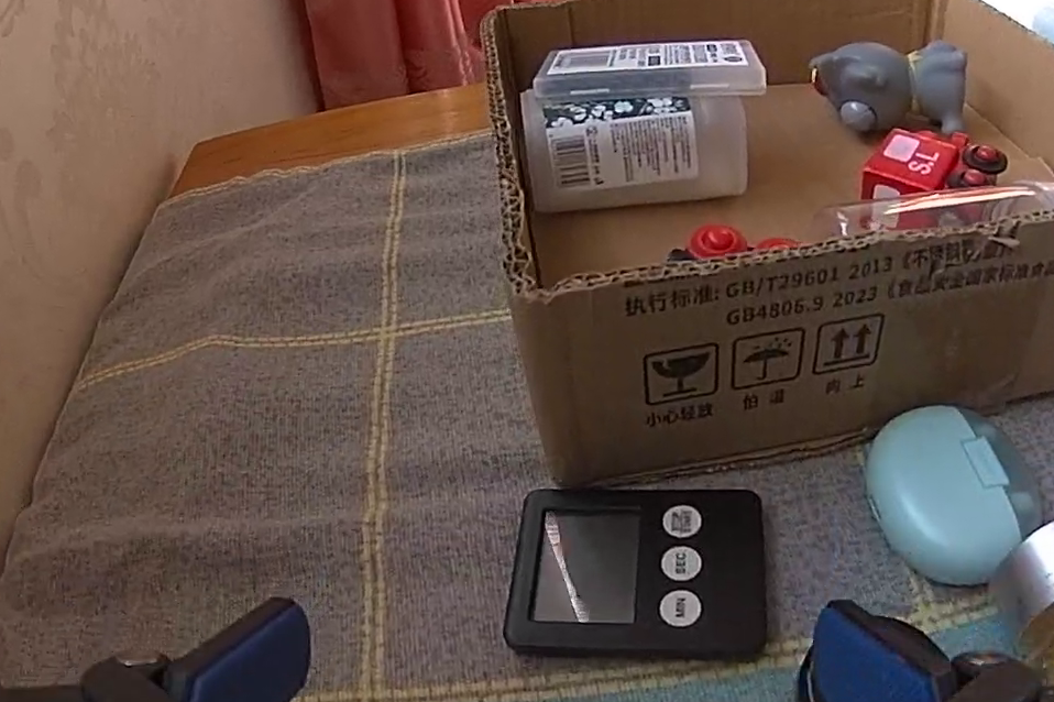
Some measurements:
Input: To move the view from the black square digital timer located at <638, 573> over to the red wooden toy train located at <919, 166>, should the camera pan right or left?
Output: Right
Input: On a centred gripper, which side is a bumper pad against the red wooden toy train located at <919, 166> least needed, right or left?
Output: Left
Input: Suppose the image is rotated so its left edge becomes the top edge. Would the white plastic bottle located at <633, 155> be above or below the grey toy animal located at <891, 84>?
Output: Above
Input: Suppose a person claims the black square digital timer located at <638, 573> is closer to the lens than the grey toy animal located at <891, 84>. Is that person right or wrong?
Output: Right
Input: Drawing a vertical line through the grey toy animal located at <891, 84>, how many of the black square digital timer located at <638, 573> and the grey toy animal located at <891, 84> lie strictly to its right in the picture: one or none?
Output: None
